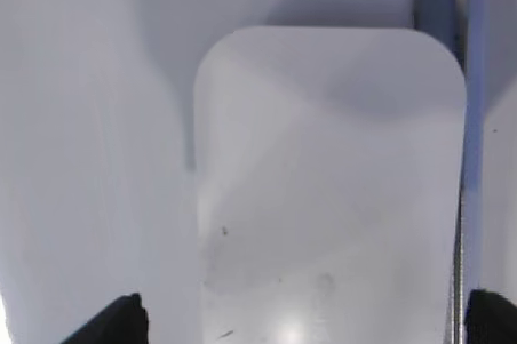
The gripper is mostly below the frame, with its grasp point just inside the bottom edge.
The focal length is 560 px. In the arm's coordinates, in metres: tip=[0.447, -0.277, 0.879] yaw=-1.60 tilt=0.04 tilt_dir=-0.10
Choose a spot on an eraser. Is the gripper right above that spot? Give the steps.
Eraser: at (328, 255)
Where the gripper would land: (301, 271)
Offset right in the image ≈ 0.008 m
Offset up in the image ≈ 0.004 m
Image right, in the arm's axes = (cos(yaw), sin(yaw)) = (cos(-1.60), sin(-1.60)) = (-0.029, -1.000)
Image up, in the arm's axes = (-sin(yaw), cos(yaw)) = (1.000, -0.029)
Move = offset right × image right + offset up × image up = 0.008 × (-0.029, -1.000) + 0.004 × (1.000, -0.029) = (0.004, -0.008) m
Target = tip + move = (0.447, -0.277) + (0.004, -0.008) = (0.451, -0.285) m
Distance to move = √(0.004² + (-0.008)²) = 0.009 m
Lined up (within 0.02 m)? 0.009 < 0.02, so yes
